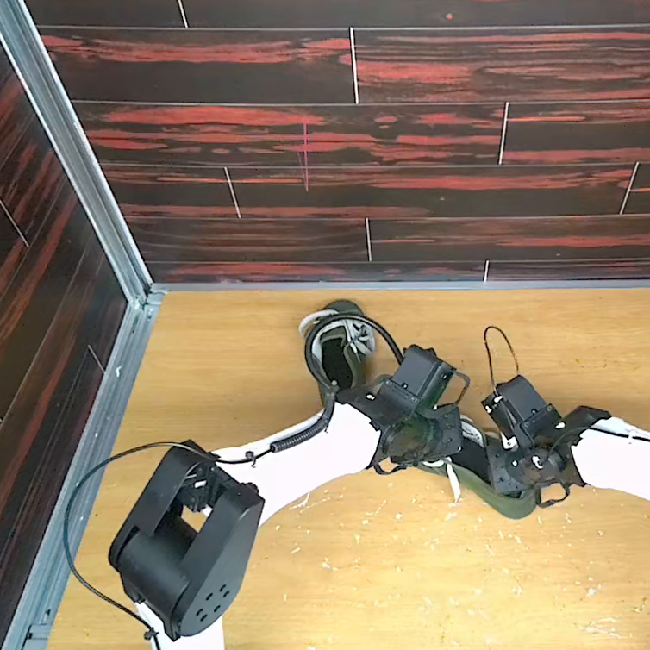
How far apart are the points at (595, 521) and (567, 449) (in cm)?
33.3
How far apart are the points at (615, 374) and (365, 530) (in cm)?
50.4
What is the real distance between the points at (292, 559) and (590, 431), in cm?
47.9
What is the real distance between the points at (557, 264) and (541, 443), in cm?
59.9
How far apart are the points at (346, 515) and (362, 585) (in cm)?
10.6
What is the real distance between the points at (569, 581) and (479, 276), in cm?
60.0
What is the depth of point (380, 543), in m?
0.910
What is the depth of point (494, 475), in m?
0.838
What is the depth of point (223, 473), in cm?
51.0
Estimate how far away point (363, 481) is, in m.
0.969
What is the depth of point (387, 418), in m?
0.663
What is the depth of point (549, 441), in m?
0.672
